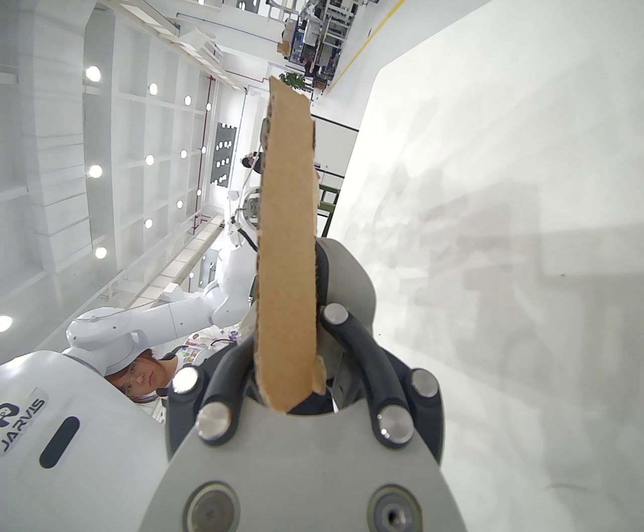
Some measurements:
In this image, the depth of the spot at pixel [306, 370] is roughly 7.5 cm.
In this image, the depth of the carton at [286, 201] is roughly 8.3 cm.
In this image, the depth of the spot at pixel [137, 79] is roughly 407.9 cm.
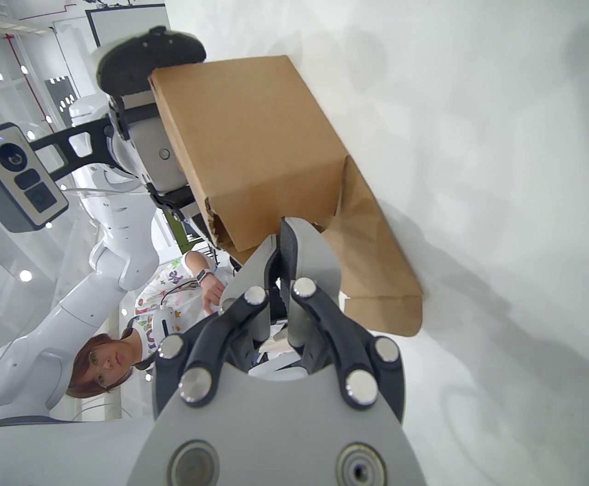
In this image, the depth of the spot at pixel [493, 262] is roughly 7.1 cm.
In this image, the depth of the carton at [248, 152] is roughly 11.0 cm.
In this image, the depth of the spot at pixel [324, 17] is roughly 9.8 cm.
